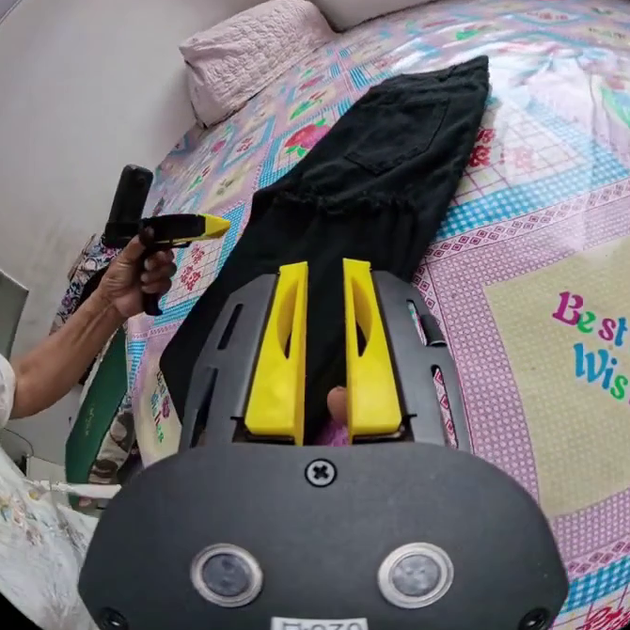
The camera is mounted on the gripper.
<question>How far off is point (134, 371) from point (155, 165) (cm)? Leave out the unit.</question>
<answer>195.3</answer>
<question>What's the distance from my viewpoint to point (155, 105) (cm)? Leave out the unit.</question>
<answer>136.3</answer>
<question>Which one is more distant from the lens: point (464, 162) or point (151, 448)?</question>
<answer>point (151, 448)</answer>
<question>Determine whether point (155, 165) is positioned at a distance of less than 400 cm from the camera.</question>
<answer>yes</answer>
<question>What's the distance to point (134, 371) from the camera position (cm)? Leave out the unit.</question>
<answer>53.0</answer>
